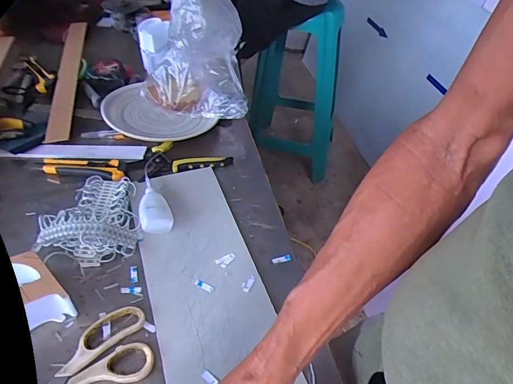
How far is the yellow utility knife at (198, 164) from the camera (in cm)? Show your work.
Edge pixels: (171, 167), (233, 158)
Real size across the view ≈ 10.5 cm
Apparent size = √((233 - 171)² + (167 - 158)²) = 63 px
Focal length ≈ 400 px
Distance from the camera = focal length × real size / apparent size = 400 × 10.5 / 63 = 66.7 cm
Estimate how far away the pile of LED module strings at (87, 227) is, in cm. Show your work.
Edge pixels: (38, 222), (138, 222)
Real size across the view ≈ 14.1 cm
Apparent size = 138 - 38 = 100 px
Distance from the camera = focal length × real size / apparent size = 400 × 14.1 / 100 = 56.4 cm
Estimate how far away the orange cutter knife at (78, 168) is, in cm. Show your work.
Edge pixels: (41, 169), (123, 171)
Real size across the view ≈ 13.2 cm
Apparent size = √((123 - 41)² + (171 - 169)²) = 82 px
Distance from the camera = focal length × real size / apparent size = 400 × 13.2 / 82 = 64.4 cm
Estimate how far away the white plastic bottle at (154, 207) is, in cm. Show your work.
Edge pixels: (145, 176), (161, 233)
Real size across the view ≈ 8.8 cm
Apparent size = √((161 - 145)² + (233 - 176)²) = 59 px
Distance from the camera = focal length × real size / apparent size = 400 × 8.8 / 59 = 59.7 cm
